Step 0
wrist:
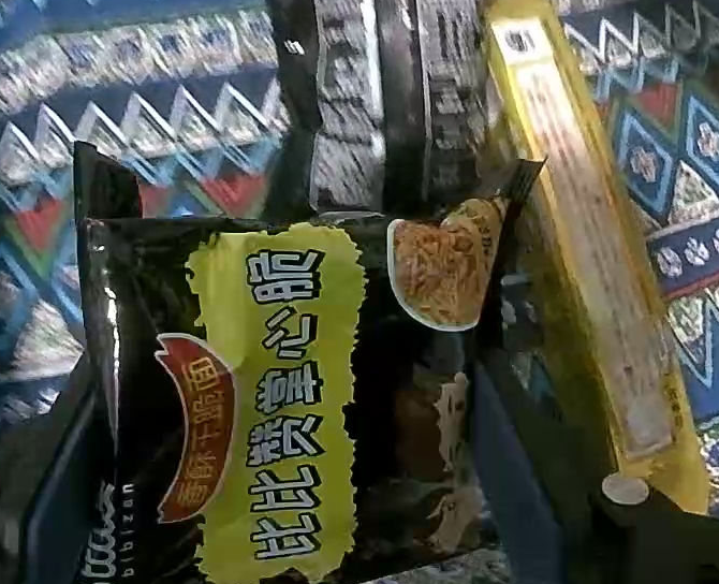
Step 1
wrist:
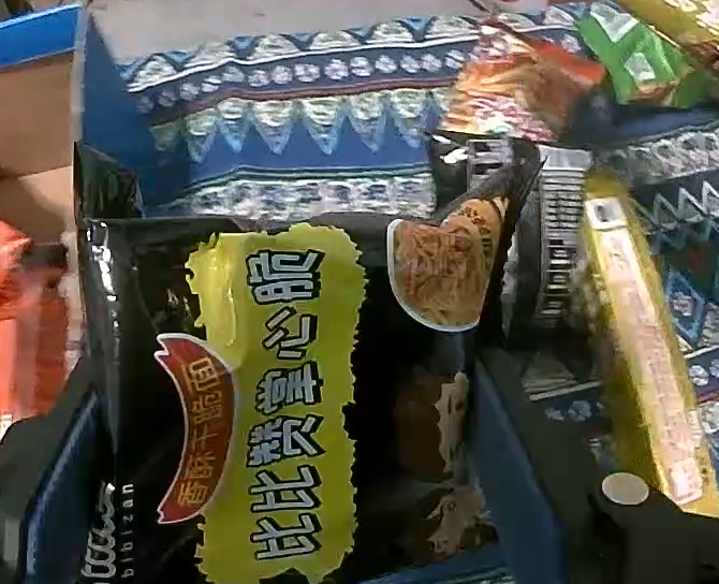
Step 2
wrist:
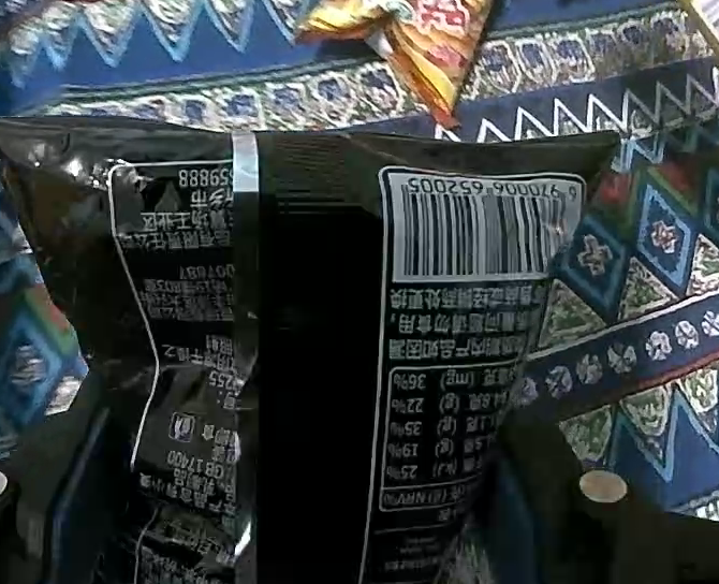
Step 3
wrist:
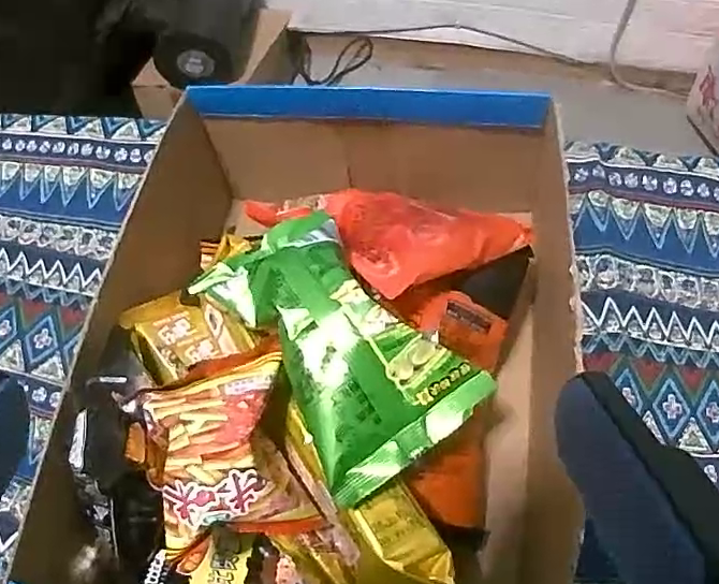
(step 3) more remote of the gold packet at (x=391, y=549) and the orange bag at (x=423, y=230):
The orange bag
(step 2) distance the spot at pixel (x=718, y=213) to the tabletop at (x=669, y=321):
0.056 metres
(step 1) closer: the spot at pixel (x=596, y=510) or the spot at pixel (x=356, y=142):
The spot at pixel (x=596, y=510)
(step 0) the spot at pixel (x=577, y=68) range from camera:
0.218 metres
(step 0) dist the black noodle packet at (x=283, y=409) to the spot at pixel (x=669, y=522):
0.060 metres
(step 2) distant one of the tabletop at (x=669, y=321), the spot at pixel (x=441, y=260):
The tabletop at (x=669, y=321)
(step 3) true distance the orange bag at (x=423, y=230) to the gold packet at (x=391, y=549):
0.155 metres
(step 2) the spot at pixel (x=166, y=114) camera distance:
0.240 metres
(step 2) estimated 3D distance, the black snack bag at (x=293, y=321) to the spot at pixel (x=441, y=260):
0.019 metres
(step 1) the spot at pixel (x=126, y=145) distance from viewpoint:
0.275 metres
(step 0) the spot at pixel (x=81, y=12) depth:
0.231 metres
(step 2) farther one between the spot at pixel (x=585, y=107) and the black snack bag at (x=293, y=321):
The spot at pixel (x=585, y=107)
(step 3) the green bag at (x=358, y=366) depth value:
0.270 metres
